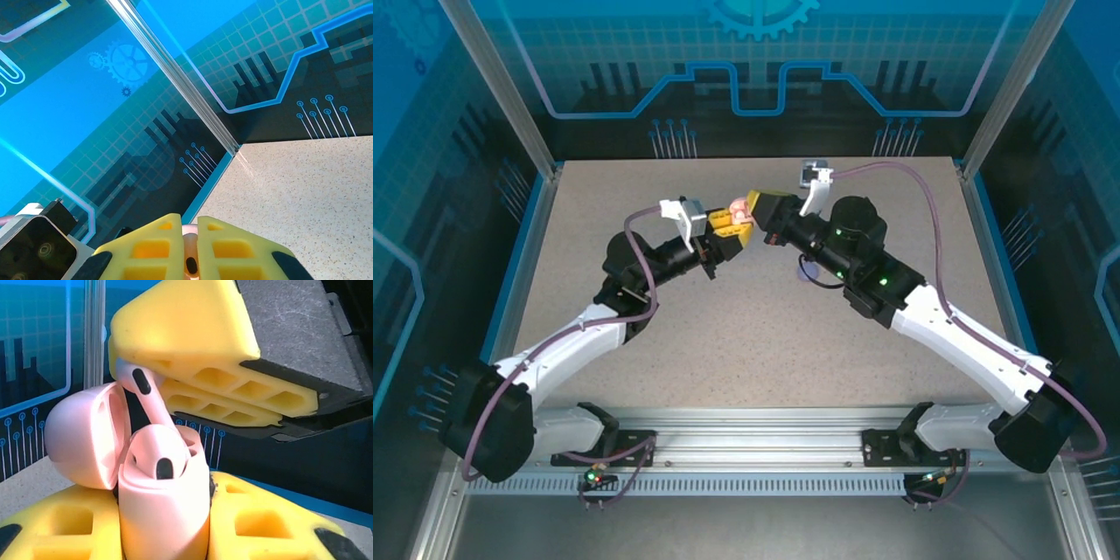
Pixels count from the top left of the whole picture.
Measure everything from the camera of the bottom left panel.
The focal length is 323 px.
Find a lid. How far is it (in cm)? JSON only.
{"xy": [83, 436], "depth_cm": 6.8}
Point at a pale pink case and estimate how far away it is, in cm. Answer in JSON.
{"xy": [160, 506], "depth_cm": 6.2}
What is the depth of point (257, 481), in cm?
75.2
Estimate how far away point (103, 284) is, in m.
0.814
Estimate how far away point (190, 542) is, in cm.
6.2
